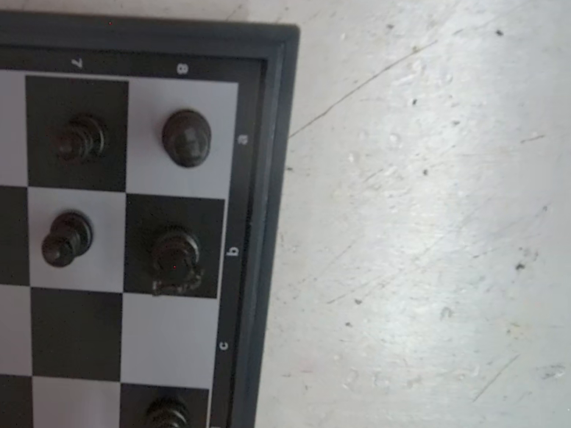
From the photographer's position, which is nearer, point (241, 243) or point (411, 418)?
point (241, 243)

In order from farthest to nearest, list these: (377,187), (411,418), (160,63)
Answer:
(411,418) → (377,187) → (160,63)

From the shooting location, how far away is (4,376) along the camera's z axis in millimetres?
132

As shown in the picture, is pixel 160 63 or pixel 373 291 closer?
pixel 160 63

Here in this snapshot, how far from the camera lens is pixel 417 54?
0.518 ft

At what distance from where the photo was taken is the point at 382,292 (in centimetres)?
17.2

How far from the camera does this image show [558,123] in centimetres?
17.1

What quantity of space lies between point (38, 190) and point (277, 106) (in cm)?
6.7

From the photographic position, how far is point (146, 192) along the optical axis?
130mm

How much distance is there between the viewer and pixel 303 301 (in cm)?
16.8

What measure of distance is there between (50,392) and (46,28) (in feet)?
0.322

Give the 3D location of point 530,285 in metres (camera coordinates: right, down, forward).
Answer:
(0.074, 0.022, 0.181)

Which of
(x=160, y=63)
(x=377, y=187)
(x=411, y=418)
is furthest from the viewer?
(x=411, y=418)

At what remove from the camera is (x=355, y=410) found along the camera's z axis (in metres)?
0.180

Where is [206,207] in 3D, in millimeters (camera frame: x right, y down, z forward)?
(-22, -2, 135)

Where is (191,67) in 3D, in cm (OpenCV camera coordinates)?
(-2.5, -3.5, 12.6)

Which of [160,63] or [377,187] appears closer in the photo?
[160,63]

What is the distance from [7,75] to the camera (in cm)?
11.7

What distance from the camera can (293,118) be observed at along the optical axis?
155 millimetres

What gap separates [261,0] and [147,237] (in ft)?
0.231

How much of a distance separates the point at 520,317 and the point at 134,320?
125 mm

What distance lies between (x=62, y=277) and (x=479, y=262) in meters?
0.130

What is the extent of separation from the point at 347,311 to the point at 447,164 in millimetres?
51
